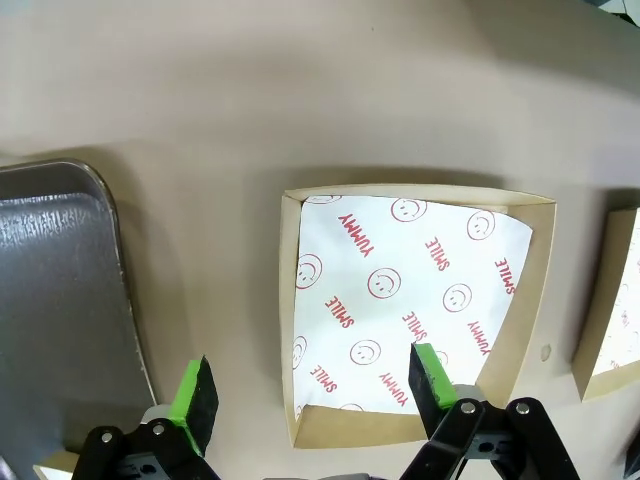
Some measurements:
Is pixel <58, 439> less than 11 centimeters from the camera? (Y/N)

N

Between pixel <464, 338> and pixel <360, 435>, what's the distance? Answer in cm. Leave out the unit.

8.4

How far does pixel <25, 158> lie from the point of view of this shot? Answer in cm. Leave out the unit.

15.9

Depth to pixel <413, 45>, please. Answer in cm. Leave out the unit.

15.9

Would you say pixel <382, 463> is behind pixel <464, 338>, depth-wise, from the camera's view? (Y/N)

Y

